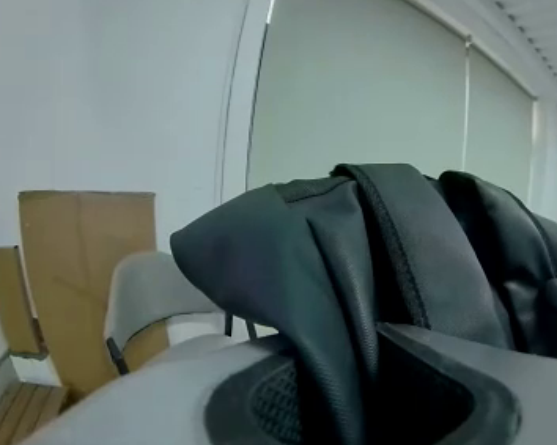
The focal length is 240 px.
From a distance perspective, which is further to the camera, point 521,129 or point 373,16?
point 521,129

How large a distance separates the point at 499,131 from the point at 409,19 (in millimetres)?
1466

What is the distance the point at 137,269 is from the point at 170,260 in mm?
139

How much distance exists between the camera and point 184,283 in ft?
3.293

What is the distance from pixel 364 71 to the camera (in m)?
1.244

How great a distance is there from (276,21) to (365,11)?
63.5cm

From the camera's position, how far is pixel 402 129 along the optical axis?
136.8 cm

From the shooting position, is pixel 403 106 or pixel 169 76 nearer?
pixel 169 76

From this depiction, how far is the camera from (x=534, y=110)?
170.1cm

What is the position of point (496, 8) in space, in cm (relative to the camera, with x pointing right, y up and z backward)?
(173.8, 194.3, -102.0)

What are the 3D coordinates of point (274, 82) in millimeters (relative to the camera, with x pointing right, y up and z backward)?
(-54, 736, -1170)

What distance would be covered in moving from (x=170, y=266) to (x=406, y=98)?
1691mm

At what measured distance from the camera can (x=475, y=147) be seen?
154.1cm

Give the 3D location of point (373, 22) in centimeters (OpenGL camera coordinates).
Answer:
(53.7, 133.8, -118.4)

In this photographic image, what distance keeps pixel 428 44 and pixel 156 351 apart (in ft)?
8.440

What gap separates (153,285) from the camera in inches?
36.98

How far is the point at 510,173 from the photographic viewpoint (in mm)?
1722

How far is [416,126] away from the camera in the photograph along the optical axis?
138.5 cm

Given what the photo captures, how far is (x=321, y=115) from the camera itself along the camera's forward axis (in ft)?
4.104

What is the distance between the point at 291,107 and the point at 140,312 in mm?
1166
